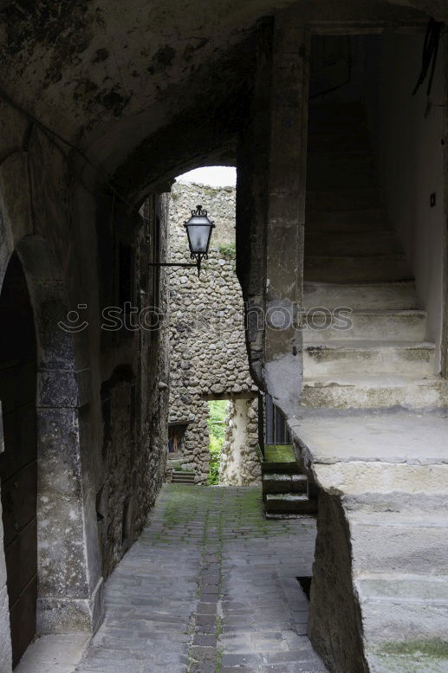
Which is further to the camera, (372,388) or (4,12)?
(372,388)

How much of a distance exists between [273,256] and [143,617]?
2672 mm

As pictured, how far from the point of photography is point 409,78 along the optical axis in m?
4.96

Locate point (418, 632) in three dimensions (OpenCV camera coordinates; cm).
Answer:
(70, 107, 228)

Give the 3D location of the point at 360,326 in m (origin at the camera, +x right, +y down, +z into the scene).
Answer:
(0.96, -0.07, 4.41)

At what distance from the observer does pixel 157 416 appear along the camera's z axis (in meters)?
9.36

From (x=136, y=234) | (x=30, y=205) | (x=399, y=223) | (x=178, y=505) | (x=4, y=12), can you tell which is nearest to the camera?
(x=4, y=12)

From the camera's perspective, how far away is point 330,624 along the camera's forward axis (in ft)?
11.3

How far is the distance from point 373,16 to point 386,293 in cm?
190

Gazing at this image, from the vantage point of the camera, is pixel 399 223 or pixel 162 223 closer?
pixel 399 223

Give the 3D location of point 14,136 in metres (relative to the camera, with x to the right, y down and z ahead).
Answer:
(-0.94, -0.89, 2.71)

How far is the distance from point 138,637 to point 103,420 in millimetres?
1592

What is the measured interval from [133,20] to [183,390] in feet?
36.3

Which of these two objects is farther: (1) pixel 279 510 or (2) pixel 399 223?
(1) pixel 279 510

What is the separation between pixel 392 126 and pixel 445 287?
2401 mm

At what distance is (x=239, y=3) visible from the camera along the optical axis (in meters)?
3.35

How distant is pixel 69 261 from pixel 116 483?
2.44 meters

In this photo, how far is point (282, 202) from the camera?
3.83 m

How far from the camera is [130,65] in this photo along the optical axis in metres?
3.43

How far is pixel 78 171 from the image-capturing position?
13.1 ft

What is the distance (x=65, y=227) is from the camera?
373 centimetres

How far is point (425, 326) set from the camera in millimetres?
4313

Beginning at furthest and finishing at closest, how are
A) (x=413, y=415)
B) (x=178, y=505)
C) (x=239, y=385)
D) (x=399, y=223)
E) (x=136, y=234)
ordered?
(x=239, y=385), (x=178, y=505), (x=136, y=234), (x=399, y=223), (x=413, y=415)
